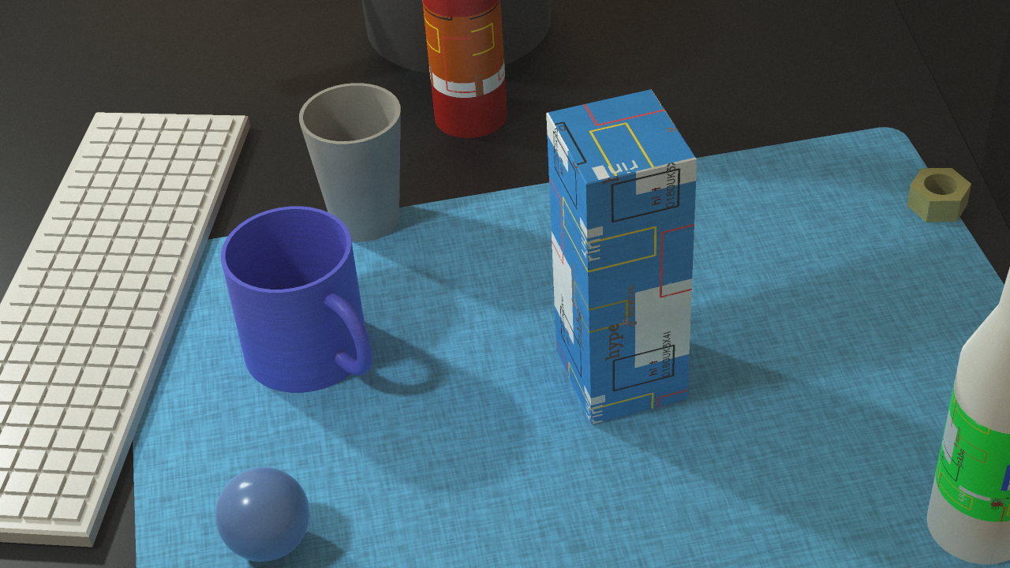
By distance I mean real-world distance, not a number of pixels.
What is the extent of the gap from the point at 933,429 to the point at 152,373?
523 mm

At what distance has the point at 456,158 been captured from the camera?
4.056ft

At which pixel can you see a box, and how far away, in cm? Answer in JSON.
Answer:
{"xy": [622, 252], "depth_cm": 92.2}

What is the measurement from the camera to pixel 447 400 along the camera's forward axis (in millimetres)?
1039

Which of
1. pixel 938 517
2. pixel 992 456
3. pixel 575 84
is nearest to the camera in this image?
pixel 992 456

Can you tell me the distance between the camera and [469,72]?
121.2cm

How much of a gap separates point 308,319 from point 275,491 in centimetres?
13.5

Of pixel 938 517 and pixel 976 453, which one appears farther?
pixel 938 517

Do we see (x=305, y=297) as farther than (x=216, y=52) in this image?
No

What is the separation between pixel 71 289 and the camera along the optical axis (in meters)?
1.119

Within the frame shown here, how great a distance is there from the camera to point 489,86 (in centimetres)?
122.8

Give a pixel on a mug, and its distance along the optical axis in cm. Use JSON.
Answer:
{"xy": [302, 318], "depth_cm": 100.6}

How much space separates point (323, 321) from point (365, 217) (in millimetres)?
149

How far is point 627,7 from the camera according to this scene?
1384mm

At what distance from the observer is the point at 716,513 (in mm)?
957

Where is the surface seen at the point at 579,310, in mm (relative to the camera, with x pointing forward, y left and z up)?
(970, -47, -17)

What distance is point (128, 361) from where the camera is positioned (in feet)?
3.481

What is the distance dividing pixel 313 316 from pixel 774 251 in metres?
0.347

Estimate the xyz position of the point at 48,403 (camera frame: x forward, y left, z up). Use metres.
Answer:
(1.036, 0.305, -0.080)
